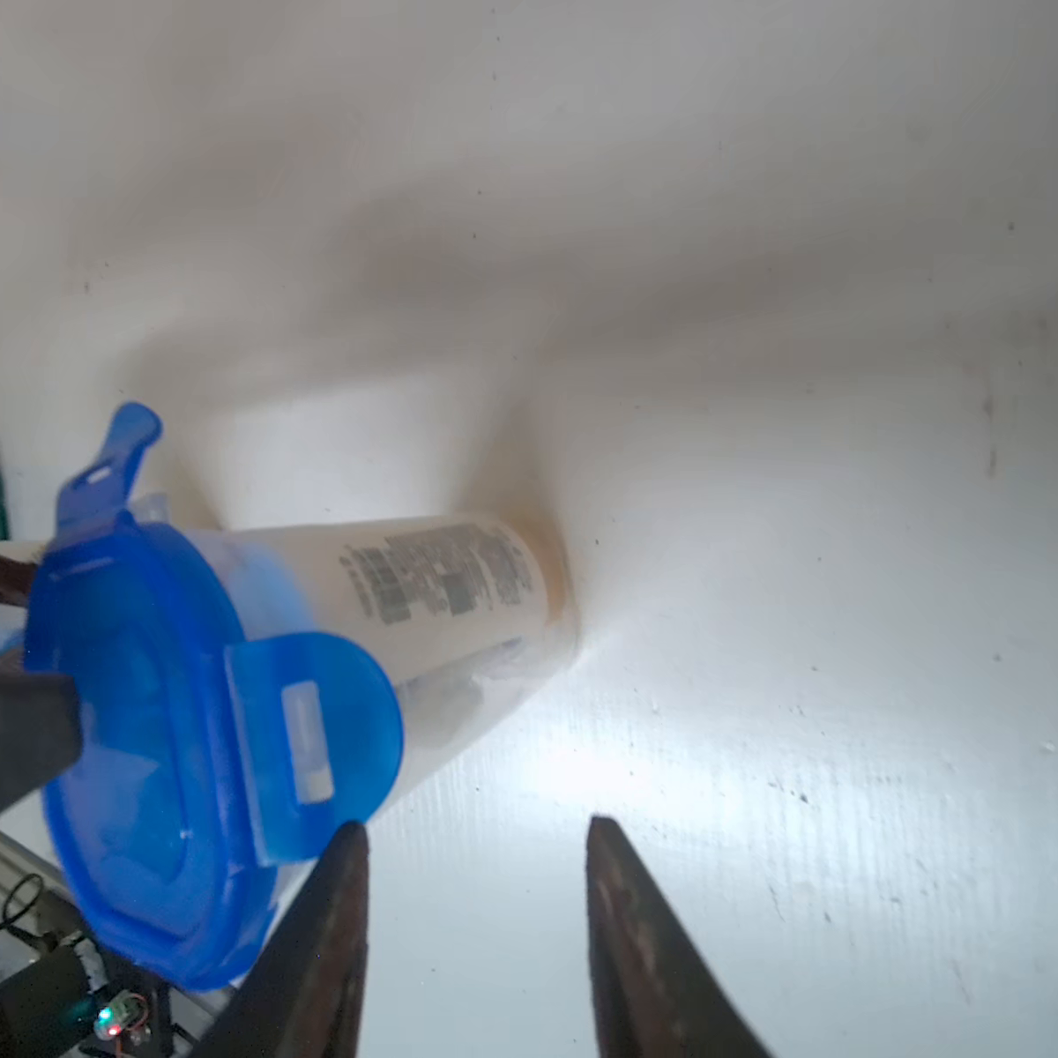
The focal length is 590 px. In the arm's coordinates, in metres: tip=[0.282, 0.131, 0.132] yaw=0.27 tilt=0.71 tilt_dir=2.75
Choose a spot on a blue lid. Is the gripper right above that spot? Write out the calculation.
Blue lid: at (239, 740)
Spot straight below the gripper: (682, 666)
Error right in the picture ≈ -0.042 m
Error up in the picture ≈ 0.012 m (as if seen from straight overhead; perspective puts the point's pixel below the landing spot)
Picture right, in the arm's axes = (cos(yaw), sin(yaw)) = (cos(0.27), sin(0.27)) = (0.964, 0.267)
Picture up, in the arm's axes = (-sin(yaw), cos(yaw)) = (-0.267, 0.964)
Move = error right × picture right + error up × picture up = -0.042 × (0.964, 0.267) + 0.012 × (-0.267, 0.964) = (-0.044, 0.000) m
Goal = tip + move = (0.282, 0.131) + (-0.044, 0.000) = (0.238, 0.131) m
Distance to move = √((-0.044)² + 0.000²) = 0.044 m
Lined up (within 0.02 m)? 0.044 ≥ 0.02, so no
